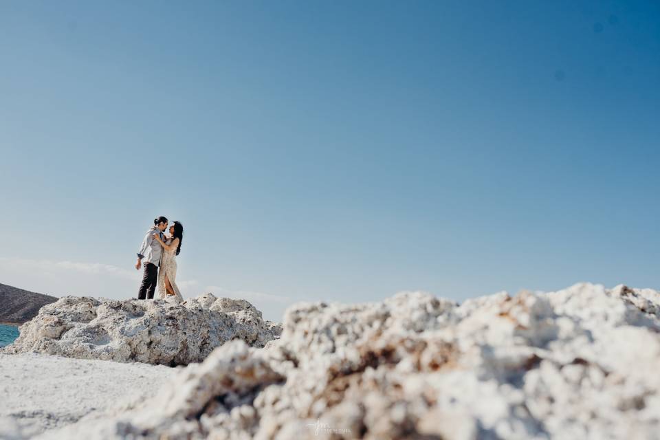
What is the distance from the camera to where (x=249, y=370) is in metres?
2.18

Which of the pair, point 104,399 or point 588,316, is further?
point 104,399

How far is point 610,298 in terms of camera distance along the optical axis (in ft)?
7.73

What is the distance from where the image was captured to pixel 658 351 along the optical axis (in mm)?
1771

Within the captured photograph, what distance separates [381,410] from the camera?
1.63 metres

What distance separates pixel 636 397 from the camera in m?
1.65

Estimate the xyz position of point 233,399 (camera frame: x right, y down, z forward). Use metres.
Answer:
(-0.45, 0.84, 2.10)

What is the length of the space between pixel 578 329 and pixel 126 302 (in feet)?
21.2

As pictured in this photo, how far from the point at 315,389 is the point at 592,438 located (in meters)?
1.04

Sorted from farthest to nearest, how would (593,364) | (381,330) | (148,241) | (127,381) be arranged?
1. (148,241)
2. (127,381)
3. (381,330)
4. (593,364)

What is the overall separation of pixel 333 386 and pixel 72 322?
19.2 feet

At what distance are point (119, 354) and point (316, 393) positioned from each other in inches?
197

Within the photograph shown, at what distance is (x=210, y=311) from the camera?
7480 mm

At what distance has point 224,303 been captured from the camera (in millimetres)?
8992

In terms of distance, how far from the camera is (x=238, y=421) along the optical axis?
1.94m

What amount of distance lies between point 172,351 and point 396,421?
5.66 meters

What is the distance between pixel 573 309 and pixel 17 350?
7107mm

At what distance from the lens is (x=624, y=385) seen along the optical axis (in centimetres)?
170

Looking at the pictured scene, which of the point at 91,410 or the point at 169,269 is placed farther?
the point at 169,269

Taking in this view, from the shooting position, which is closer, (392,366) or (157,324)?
(392,366)

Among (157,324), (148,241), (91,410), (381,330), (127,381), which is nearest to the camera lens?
(381,330)

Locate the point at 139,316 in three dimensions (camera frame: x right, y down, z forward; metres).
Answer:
(-2.84, 1.44, 6.72)

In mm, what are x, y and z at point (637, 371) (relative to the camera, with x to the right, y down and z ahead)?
(1197, 590, 1750)
